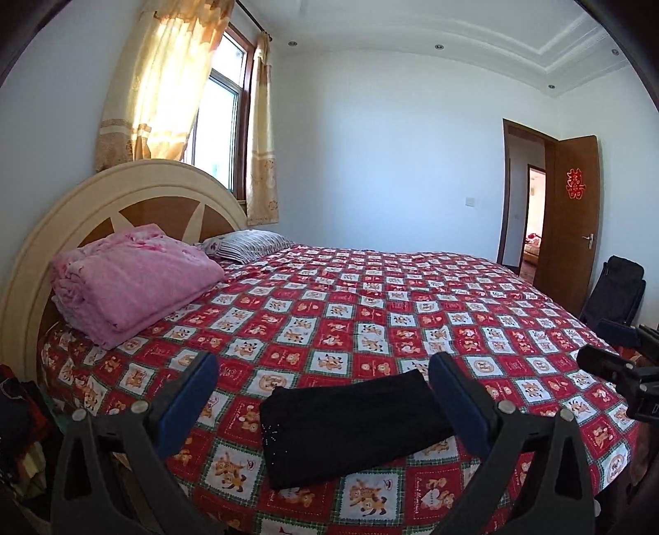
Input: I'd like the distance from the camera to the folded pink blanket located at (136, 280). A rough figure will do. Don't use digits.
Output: Twenty-one inches
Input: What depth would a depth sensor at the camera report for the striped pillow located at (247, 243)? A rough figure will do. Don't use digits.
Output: Fifty-three inches
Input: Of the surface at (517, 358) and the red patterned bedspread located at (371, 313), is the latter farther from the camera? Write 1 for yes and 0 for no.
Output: 1
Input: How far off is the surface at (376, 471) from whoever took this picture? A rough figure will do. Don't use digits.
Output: Eleven inches
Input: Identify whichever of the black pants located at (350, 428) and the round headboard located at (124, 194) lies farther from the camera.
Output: The round headboard
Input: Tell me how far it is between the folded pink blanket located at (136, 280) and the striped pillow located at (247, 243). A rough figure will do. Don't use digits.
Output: Thirty-three inches
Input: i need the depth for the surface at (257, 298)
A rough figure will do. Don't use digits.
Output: Thirty-two inches
